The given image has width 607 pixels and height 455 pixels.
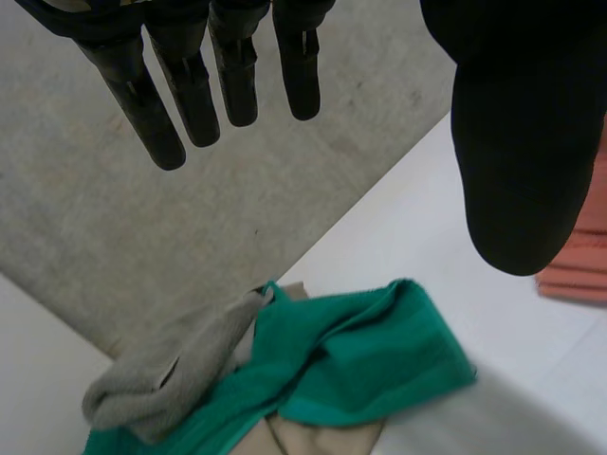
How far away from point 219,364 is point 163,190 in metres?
0.396

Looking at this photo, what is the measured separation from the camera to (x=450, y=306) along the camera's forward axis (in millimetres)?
326

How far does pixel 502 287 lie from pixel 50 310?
72.2 centimetres

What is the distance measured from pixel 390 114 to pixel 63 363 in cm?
73.8

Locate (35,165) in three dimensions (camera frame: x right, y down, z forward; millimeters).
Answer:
(-456, -111, 625)

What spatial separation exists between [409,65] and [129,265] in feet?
2.183

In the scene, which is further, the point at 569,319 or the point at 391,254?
the point at 391,254

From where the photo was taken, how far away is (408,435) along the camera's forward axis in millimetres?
259

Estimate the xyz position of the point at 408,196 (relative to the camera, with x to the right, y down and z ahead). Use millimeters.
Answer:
(162, -53, 580)

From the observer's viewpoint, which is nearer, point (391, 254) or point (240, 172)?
point (391, 254)

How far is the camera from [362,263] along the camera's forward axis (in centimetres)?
51.4

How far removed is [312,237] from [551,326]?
1.727 feet

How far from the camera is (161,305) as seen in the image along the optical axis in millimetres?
705

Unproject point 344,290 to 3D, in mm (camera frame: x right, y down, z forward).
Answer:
(53, 79, 491)

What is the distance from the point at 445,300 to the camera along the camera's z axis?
33.7 cm

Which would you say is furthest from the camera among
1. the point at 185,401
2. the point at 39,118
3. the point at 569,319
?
the point at 39,118

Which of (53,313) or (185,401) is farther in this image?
(53,313)

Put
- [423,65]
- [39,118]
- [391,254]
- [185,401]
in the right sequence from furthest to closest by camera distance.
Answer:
1. [423,65]
2. [39,118]
3. [391,254]
4. [185,401]

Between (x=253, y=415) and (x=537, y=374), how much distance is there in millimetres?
243

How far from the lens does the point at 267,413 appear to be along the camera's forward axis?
14.25 inches

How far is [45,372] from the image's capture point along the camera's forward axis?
0.564 metres

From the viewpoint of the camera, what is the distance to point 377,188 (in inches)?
28.66

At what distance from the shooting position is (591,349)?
0.219 metres
